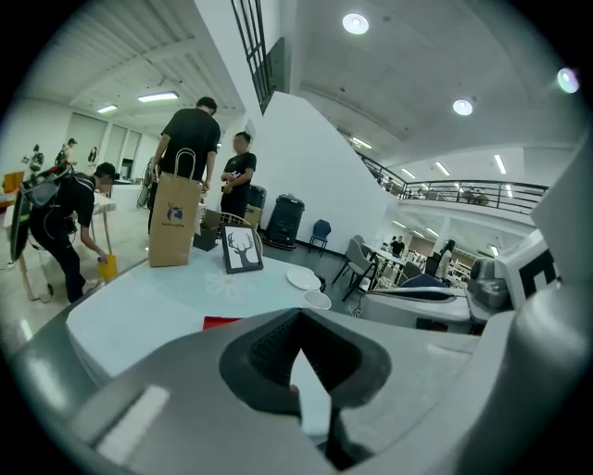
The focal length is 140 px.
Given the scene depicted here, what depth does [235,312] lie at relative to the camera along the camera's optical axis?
31.2 cm

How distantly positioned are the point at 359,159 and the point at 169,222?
12.893 ft

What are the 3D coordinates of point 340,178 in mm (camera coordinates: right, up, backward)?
(1032, 1463, -3149)

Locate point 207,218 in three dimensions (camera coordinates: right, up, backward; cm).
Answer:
(-39.8, 9.1, -55.1)

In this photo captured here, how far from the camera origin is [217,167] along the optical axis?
2.181m

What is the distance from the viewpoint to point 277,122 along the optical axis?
8.760ft

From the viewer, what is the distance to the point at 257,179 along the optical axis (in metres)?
2.915

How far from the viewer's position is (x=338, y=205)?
10.840ft

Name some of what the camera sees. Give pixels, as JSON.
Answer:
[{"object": "cup", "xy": [316, 301]}, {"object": "tray", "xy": [220, 323]}]

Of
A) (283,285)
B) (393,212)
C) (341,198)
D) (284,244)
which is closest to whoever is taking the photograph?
(283,285)

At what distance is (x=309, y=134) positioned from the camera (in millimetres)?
2806

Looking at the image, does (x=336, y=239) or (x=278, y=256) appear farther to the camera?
(x=336, y=239)

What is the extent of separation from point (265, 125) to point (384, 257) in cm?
357.9

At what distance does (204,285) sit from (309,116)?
3.882m

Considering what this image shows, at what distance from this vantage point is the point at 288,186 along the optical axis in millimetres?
3040

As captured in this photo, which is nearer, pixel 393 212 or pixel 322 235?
pixel 322 235

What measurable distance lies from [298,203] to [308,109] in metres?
2.453

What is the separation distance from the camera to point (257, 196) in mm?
2492
